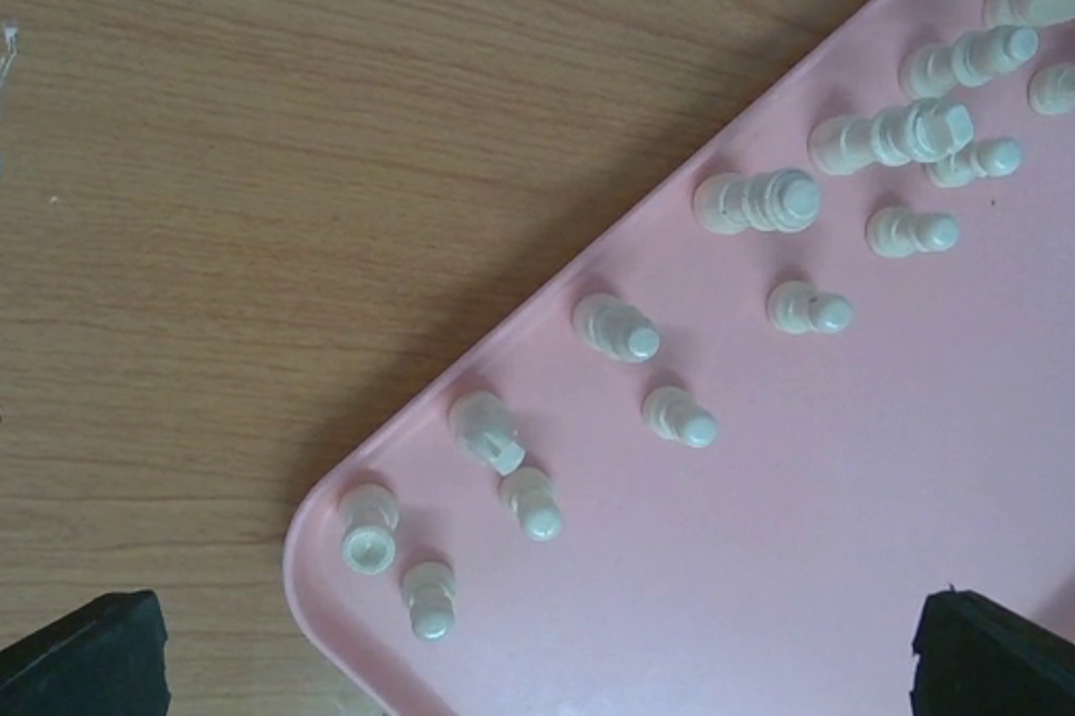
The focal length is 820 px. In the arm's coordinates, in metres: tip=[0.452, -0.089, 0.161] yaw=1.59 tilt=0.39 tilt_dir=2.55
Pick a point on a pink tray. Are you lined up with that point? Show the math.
Pink tray: pixel (683, 669)
Going straight down, the gripper lands at: (427, 415)
Offset right in the picture: about 0.081 m
Offset up in the picture: about -0.088 m
Picture right, in the arm's axes = (cos(yaw), sin(yaw)) = (cos(1.59), sin(1.59)) = (-0.019, 1.000)
Picture up, in the arm's axes = (-sin(yaw), cos(yaw)) = (-1.000, -0.019)
Move = offset right * picture right + offset up * picture up = 0.081 * (-0.019, 1.000) + (-0.088) * (-1.000, -0.019) = (0.086, 0.083) m
New position = tip + move = (0.452, -0.089) + (0.086, 0.083) = (0.538, -0.006) m
Distance to move = sqrt(0.086^2 + 0.083^2) = 0.120 m
Lined up (within 0.02 m)? 0.120 >= 0.02, so no
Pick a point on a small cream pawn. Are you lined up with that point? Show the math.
Small cream pawn: pixel (901, 232)
Going straight down, the gripper lands at: (427, 415)
Offset right in the picture: about 0.142 m
Offset up in the picture: about 0.052 m
Picture right, in the arm's axes = (cos(yaw), sin(yaw)) = (cos(1.59), sin(1.59)) = (-0.019, 1.000)
Picture up, in the arm's axes = (-sin(yaw), cos(yaw)) = (-1.000, -0.019)
Move = offset right * picture right + offset up * picture up = 0.142 * (-0.019, 1.000) + 0.052 * (-1.000, -0.019) = (-0.055, 0.141) m
New position = tip + move = (0.452, -0.089) + (-0.055, 0.141) = (0.397, 0.052) m
Distance to move = sqrt((-0.055)^2 + 0.141^2) = 0.151 m
Lined up (within 0.02 m)? 0.151 >= 0.02, so no
